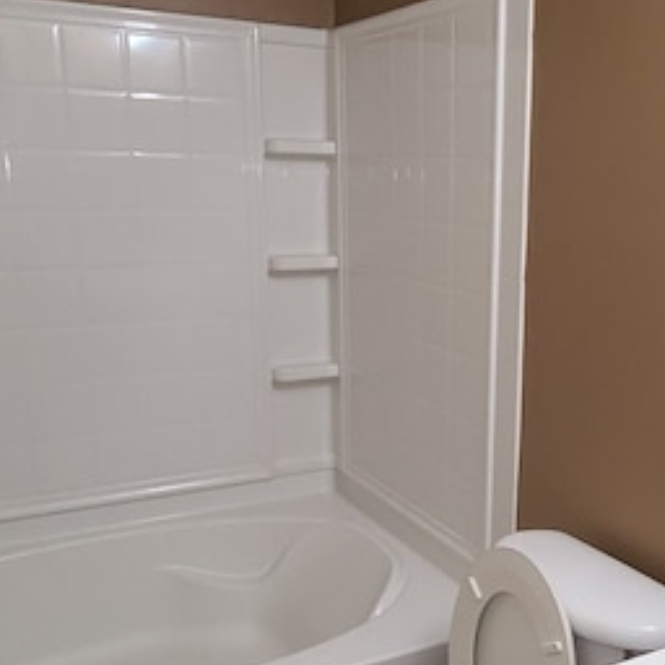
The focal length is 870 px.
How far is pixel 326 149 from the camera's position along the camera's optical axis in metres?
2.68

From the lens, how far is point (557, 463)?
1.73 m

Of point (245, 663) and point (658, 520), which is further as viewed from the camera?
point (245, 663)

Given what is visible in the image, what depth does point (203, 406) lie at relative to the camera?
2699mm

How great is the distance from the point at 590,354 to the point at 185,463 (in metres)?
1.46

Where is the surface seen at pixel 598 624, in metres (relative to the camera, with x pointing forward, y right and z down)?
(1.30, 0.42, 0.46)

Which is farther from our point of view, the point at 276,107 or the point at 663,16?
the point at 276,107

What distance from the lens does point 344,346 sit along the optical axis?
108 inches

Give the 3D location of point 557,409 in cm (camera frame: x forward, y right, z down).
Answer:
(172, 46, 16)

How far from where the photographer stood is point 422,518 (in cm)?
227

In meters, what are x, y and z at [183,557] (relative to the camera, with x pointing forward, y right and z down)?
(2.60, -0.41, 0.65)

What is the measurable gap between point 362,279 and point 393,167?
0.38 m

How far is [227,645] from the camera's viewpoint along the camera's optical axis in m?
2.53

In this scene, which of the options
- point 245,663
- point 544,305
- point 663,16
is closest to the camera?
point 663,16

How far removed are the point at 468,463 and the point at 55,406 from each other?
1.18 metres

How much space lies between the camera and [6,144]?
2.44 meters

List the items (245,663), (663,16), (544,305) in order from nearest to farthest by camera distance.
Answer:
(663,16), (544,305), (245,663)

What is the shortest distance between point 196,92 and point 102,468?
108 cm

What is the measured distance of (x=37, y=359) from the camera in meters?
2.53

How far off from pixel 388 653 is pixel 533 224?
0.97 meters

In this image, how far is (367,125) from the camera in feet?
8.17

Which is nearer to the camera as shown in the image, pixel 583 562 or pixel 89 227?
pixel 583 562

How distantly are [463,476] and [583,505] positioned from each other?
17.3 inches
